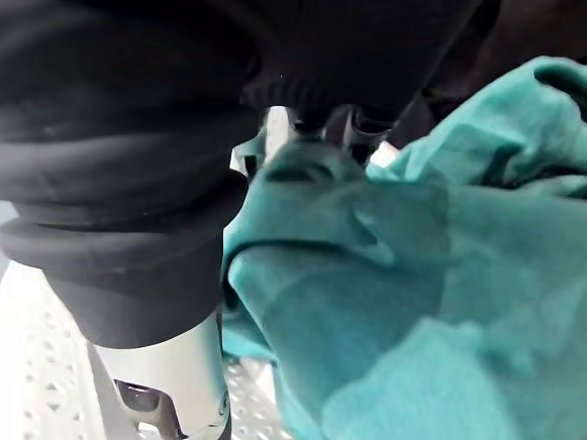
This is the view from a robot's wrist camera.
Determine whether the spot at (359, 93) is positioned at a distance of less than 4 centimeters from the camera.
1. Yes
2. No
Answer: 2
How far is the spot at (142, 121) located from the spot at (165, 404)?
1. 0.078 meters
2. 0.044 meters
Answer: 1
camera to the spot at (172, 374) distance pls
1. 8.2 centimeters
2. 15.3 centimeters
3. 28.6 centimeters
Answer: 1
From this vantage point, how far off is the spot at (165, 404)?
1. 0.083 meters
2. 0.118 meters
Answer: 1
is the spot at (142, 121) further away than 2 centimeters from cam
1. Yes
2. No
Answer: 1
